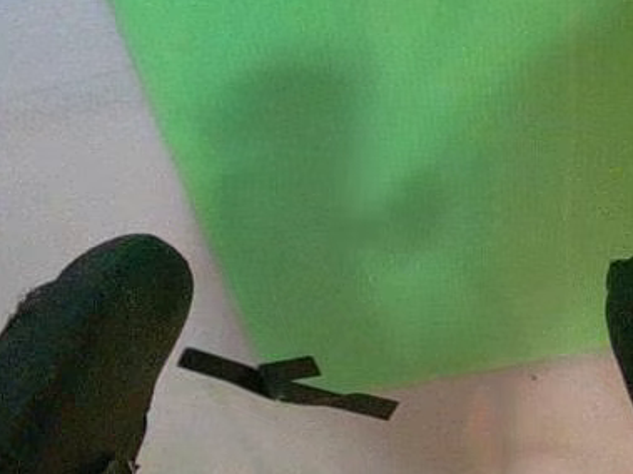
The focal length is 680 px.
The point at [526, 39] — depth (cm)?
24.9 centimetres
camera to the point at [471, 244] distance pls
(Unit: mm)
306 millimetres
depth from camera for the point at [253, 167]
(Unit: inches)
11.1 inches
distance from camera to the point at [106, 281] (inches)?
3.2 inches
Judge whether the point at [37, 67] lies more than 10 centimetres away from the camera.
Yes
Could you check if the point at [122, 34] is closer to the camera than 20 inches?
Yes
